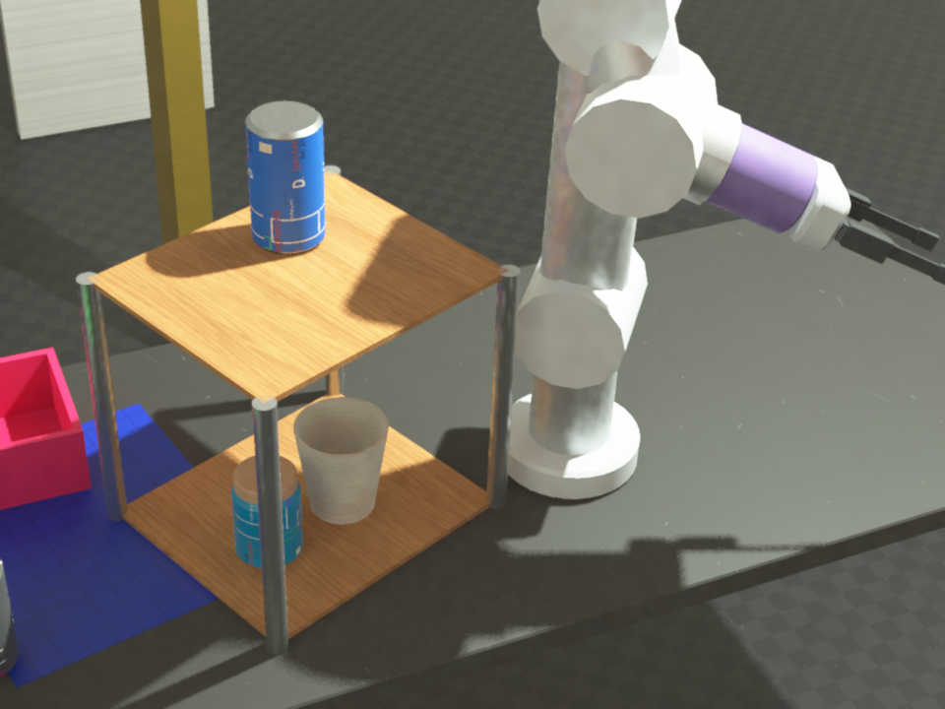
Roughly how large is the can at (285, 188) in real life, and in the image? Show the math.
Physical span: about 13.3 cm
Edge pixels: (283, 101), (288, 254)
Span in pixels = sqrt((288 - 283)^2 + (254 - 101)^2) = 153 px
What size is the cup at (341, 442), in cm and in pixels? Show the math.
Physical span: about 12.0 cm
Edge pixels: (341, 397), (341, 523)
Span in pixels = 523 - 397 = 126 px
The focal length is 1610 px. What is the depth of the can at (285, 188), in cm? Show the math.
Distance from the camera = focal length * physical span / span in pixels = 1610 * 13.3 / 153 = 140.0 cm
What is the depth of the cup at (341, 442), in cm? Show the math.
Distance from the camera = focal length * physical span / span in pixels = 1610 * 12.0 / 126 = 153.3 cm
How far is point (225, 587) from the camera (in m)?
1.472
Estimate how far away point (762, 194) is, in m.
1.343
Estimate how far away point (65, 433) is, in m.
1.538
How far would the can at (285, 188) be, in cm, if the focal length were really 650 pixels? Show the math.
Distance from the camera = focal length * physical span / span in pixels = 650 * 13.3 / 153 = 56.5 cm
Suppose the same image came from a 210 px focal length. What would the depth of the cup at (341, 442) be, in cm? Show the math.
Distance from the camera = focal length * physical span / span in pixels = 210 * 12.0 / 126 = 20.0 cm
